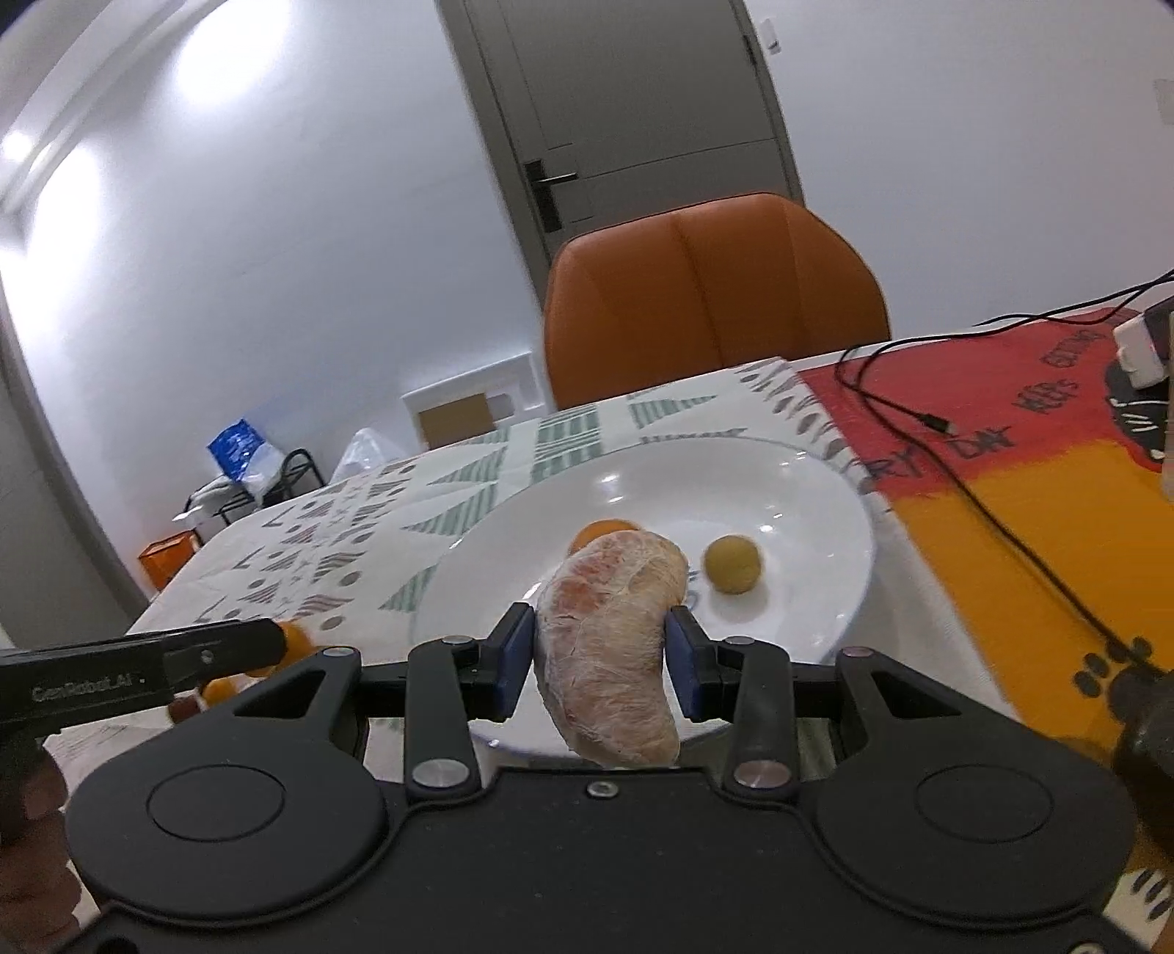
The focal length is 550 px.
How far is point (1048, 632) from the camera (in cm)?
16.0
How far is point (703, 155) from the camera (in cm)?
138.7
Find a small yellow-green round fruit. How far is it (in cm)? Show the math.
Location: (731, 558)
Opposite edges: (732, 535), (732, 594)
Apparent size = 594 - 535 = 59 px
Real size ≈ 2.5 cm
Depth = focal length · real size / apparent size = 550 · 2.5 / 59 = 23.3 cm
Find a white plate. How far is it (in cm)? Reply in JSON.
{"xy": [695, 492], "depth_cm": 28.9}
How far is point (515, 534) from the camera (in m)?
0.29
